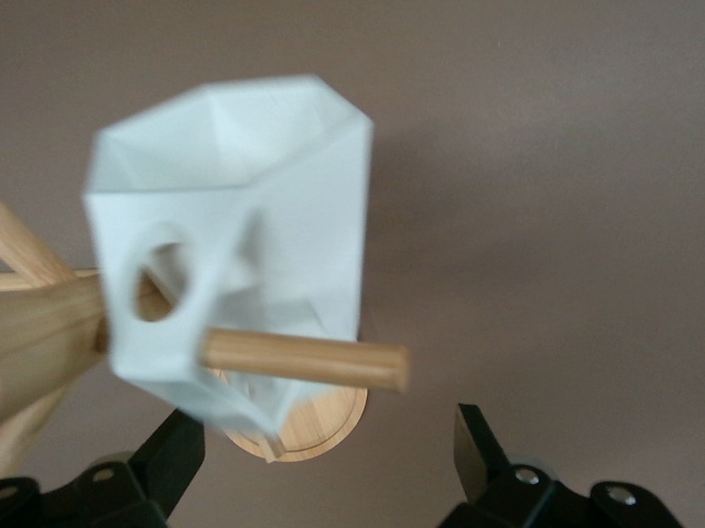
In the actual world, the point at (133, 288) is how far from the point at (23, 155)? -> 331 millimetres
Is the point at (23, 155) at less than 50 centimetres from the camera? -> Yes
